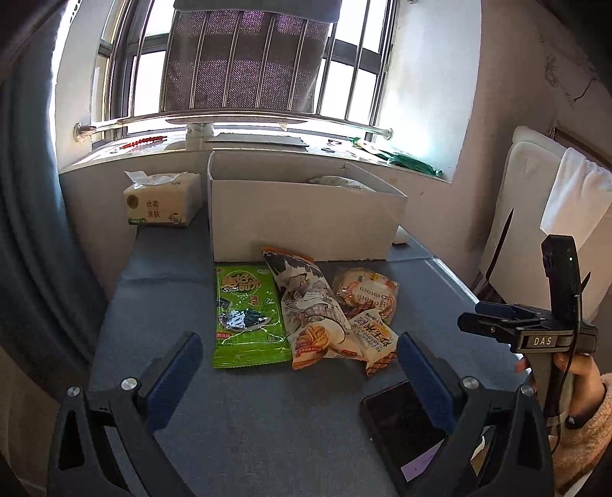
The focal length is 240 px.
[request] Do you think the green seaweed pack is too wide for the gripper fingers if they open to 4 cm?
[reply] Yes.
[request] In the image, should the white cardboard box at [262, 200] move up or down to reach the green seaweed pack?
[reply] Down.
